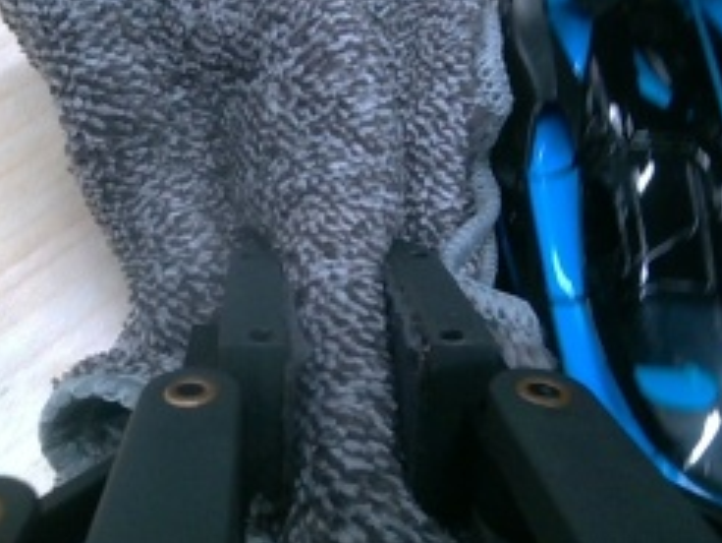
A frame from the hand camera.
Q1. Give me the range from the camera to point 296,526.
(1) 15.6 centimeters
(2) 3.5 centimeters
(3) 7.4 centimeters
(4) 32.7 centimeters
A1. 3

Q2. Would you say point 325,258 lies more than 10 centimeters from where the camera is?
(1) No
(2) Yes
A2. 1

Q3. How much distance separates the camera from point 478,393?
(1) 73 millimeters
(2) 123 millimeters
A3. 1

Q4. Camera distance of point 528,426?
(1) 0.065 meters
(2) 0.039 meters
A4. 1

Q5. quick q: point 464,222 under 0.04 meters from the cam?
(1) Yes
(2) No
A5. 2

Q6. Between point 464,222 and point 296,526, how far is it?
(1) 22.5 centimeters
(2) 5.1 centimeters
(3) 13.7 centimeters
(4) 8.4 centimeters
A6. 2

